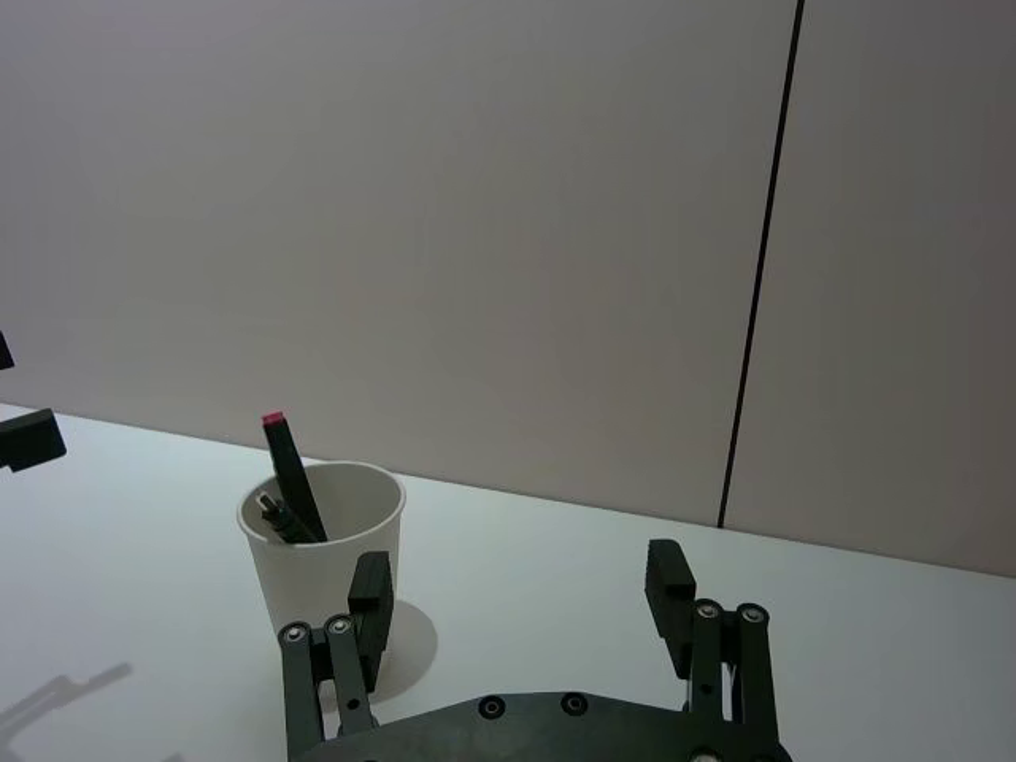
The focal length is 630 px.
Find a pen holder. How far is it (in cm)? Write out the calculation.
Location: (305, 580)
Opposite edges: (254, 565), (400, 517)
Span in pixels = sqrt((400 - 254)^2 + (565 - 517)^2) = 154 px
Physical span: about 7.7 cm
Depth = focal length * physical span / span in pixels = 630 * 7.7 / 154 = 31.5 cm
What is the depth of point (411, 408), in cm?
59.1
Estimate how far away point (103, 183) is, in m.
0.595
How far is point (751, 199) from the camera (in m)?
0.447
